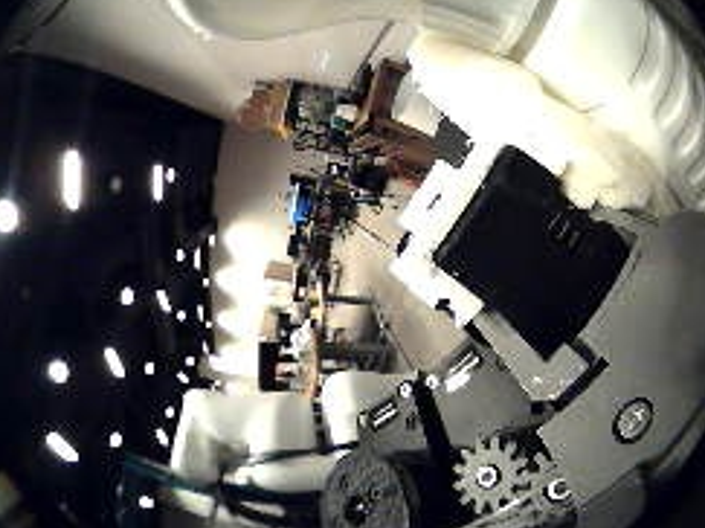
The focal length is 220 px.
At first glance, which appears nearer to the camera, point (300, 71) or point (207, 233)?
point (300, 71)

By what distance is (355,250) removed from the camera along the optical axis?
378.7 cm

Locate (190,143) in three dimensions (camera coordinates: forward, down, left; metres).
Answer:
(3.772, -2.605, 3.749)

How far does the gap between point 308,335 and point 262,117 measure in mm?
2103

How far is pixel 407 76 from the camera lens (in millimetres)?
887

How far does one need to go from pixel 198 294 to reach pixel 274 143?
4739 millimetres

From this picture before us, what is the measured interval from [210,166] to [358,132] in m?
5.60

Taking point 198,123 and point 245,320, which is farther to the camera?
point 245,320

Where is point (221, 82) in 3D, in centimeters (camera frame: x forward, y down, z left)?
(180.8, -211.0, 160.1)

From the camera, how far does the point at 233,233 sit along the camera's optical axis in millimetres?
5611

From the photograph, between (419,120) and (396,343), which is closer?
(419,120)

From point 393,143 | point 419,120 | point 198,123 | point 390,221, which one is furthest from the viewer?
point 198,123

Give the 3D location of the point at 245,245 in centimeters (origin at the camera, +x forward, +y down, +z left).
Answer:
(570.1, -45.8, 296.8)

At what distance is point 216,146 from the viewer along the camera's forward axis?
4894 mm

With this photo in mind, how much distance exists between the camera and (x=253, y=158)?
5.14m

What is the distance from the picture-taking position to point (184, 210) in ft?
14.00

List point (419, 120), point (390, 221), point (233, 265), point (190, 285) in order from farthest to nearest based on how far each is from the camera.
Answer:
point (233, 265), point (190, 285), point (390, 221), point (419, 120)

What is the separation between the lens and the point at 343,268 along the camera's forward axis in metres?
4.33

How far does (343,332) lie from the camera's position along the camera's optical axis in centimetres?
377.6

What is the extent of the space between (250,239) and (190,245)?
5.316 ft

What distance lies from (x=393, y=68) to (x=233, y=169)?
18.594 ft

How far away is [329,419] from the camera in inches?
11.03

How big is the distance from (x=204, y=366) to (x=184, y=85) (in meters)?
7.45
